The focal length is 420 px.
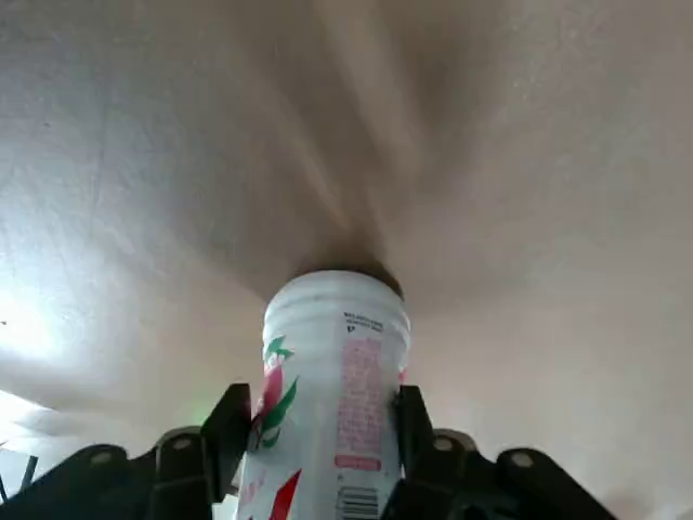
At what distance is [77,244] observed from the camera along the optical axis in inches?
7.09

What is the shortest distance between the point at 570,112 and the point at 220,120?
98mm

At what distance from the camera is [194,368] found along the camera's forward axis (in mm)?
284

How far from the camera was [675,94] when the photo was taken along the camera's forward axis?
10.5 cm

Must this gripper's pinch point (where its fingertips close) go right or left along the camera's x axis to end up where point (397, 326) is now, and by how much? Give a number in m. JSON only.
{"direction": "right", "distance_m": 0.028}

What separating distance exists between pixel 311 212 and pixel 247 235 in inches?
1.20

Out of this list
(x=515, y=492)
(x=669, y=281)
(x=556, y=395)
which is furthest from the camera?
(x=556, y=395)

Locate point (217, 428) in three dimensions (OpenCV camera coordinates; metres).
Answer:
(-0.036, 0.044, 0.114)

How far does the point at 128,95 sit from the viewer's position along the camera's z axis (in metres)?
0.120

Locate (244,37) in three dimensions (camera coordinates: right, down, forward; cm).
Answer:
(-2.6, -5.7, 10.4)

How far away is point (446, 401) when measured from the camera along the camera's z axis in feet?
0.949

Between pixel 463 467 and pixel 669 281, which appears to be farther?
pixel 669 281

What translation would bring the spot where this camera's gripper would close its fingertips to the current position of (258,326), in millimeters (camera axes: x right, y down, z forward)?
(-40, -18, 70)

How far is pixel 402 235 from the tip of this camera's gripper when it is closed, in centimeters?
6.8

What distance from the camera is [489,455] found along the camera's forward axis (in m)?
0.392

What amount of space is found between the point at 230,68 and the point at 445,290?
0.121 metres

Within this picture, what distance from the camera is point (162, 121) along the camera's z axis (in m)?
0.126

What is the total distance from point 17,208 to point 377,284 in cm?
14.5

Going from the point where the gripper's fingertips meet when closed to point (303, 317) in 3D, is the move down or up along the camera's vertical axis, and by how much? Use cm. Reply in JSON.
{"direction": "up", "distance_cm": 3.2}

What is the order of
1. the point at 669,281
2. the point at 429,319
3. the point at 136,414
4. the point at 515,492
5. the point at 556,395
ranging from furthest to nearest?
the point at 136,414 → the point at 556,395 → the point at 429,319 → the point at 669,281 → the point at 515,492

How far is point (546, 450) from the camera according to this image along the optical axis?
1.193 feet

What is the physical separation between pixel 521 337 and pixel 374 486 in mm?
122

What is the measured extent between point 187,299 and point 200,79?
12.3 cm

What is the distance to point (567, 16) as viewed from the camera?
9.3 cm

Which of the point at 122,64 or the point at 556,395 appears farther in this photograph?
the point at 556,395

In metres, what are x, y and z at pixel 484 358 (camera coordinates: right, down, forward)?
(0.075, 0.051, 0.231)

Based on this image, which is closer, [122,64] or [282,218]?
[122,64]
